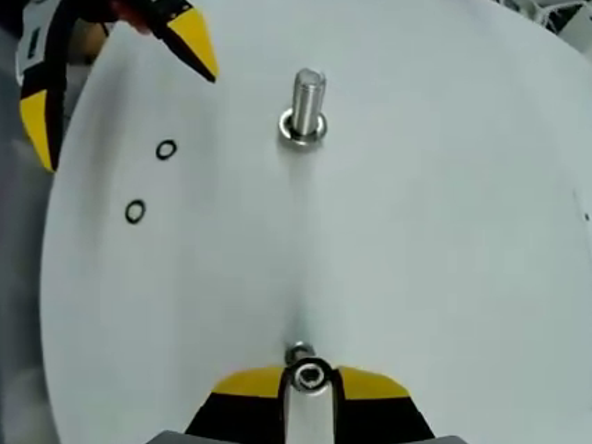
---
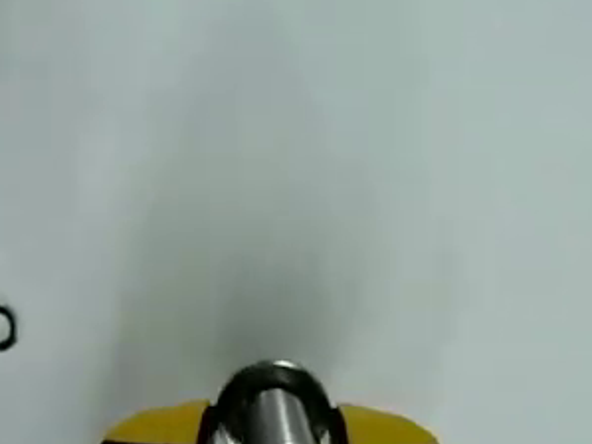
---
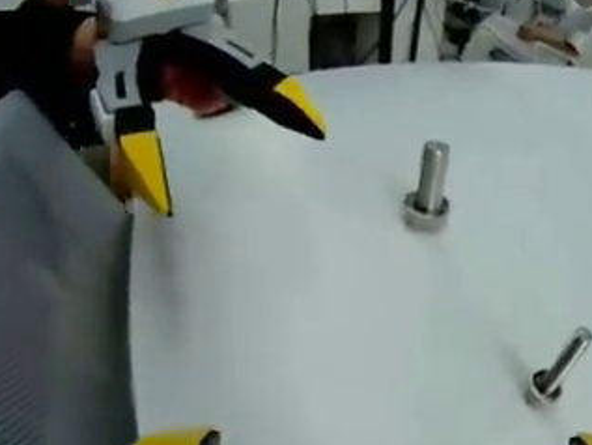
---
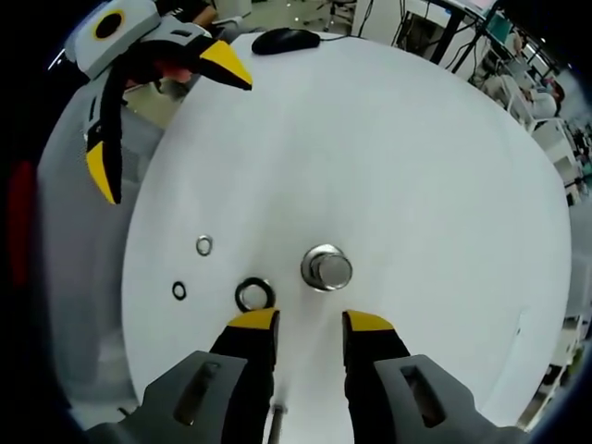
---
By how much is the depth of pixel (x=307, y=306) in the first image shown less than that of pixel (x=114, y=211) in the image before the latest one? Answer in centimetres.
15.1

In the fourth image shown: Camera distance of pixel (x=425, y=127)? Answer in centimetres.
18.4

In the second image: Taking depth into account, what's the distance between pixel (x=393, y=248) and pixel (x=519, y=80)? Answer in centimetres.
10.3

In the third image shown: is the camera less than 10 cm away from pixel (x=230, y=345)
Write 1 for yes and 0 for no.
0

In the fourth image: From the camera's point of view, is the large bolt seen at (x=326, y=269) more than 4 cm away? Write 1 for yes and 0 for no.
1

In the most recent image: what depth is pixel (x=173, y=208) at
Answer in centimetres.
17.1

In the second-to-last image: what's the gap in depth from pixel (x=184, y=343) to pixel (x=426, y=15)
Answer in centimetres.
183.5

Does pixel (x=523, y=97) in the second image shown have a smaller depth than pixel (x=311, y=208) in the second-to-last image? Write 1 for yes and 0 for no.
1

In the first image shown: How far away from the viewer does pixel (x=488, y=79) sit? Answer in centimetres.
27.9

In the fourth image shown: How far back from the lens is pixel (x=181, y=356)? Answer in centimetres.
14.2

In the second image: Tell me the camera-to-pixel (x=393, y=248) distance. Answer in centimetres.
14.9

